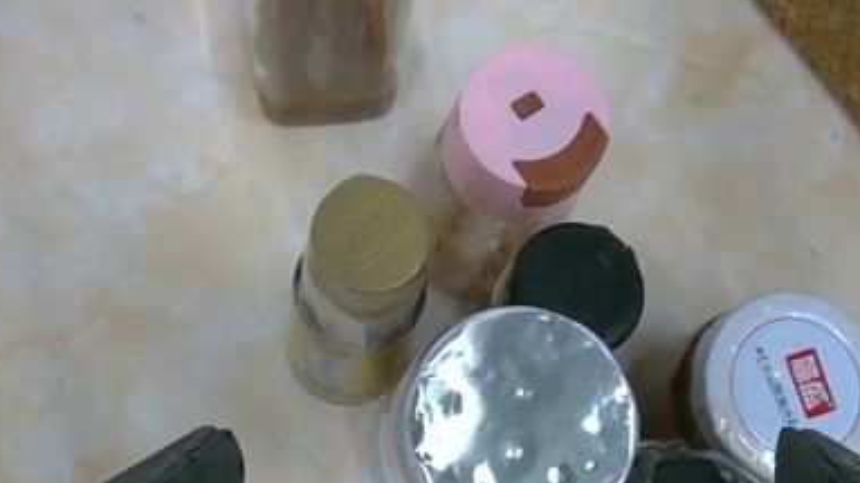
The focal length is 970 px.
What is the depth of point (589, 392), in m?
0.231
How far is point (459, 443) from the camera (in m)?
0.222
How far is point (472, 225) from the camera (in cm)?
32.3
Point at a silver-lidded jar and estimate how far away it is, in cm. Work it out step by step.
Pixel: (513, 425)
Edge pixels: (395, 387), (630, 471)
Size in pixels = √((630 - 395)² + (471 - 387)²) = 250 px
Real size ≈ 5.9 cm
Depth = focal length × real size / size in pixels = 970 × 5.9 / 250 = 22.9 cm
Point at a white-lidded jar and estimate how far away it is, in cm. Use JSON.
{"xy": [793, 378], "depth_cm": 30.0}
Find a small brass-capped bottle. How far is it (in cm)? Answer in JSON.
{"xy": [369, 245], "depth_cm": 22.6}
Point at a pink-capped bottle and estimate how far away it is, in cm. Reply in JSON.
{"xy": [526, 131], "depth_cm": 28.8}
